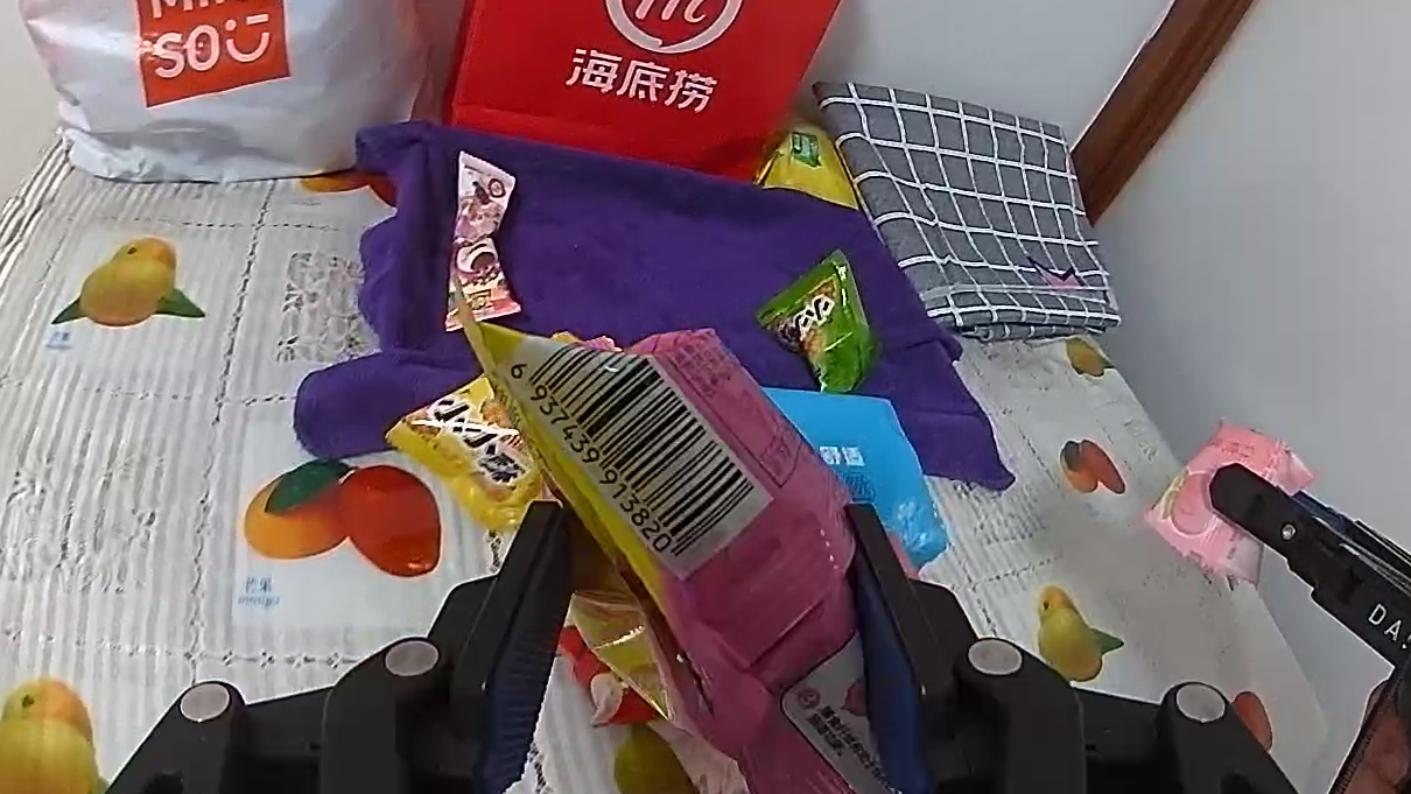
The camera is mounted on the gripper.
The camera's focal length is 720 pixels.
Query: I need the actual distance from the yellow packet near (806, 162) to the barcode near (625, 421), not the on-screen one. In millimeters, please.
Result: 473 millimetres.
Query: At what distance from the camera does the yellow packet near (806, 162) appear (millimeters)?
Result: 537 millimetres.
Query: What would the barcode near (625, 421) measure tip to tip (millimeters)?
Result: 36 millimetres.
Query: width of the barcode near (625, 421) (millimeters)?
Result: 17 millimetres.
